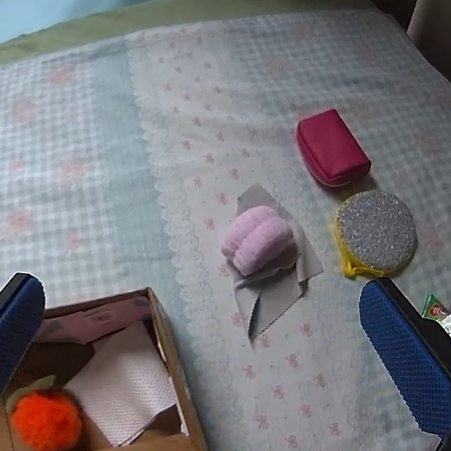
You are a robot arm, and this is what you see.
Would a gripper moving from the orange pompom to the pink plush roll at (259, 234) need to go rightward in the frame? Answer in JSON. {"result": "yes"}
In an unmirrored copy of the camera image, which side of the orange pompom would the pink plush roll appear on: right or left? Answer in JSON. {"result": "right"}
